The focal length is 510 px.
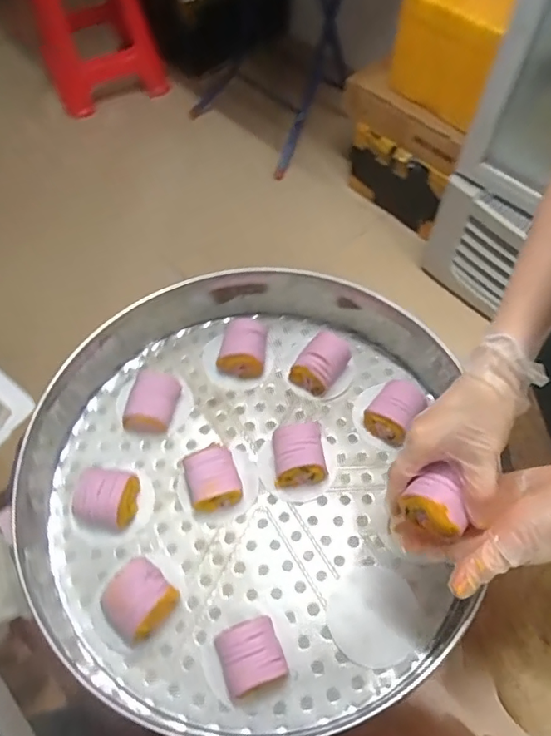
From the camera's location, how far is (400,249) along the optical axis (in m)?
1.69

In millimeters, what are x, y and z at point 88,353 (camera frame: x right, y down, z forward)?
(-227, -17, 616)

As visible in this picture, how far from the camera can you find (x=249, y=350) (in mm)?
663

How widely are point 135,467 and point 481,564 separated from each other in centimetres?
41.2

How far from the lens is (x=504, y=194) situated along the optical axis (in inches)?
45.68

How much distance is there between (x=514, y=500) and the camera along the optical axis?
0.37 metres

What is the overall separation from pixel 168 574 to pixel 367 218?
1365 mm

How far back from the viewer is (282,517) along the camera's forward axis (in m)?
0.59

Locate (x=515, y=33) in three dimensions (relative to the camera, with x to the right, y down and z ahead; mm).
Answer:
(437, -608, 929)

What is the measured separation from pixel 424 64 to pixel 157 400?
1.13 metres

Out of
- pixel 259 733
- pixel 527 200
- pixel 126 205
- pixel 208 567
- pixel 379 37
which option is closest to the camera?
pixel 259 733

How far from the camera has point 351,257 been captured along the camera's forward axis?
1659 mm

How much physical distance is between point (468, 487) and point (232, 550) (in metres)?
0.30

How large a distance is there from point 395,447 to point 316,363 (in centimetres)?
14.4

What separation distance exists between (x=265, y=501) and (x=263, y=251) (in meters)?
1.20

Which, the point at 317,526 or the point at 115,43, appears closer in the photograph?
the point at 317,526

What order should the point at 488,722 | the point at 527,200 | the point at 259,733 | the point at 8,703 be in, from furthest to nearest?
the point at 527,200 → the point at 488,722 → the point at 259,733 → the point at 8,703

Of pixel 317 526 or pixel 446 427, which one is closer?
pixel 446 427

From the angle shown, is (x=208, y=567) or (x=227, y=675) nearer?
(x=227, y=675)

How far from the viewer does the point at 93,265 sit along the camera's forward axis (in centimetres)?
186.6

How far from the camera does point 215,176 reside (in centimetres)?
179.8

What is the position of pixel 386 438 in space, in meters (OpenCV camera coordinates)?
(0.137, 0.088, 0.628)

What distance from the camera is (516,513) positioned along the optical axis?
1.165ft
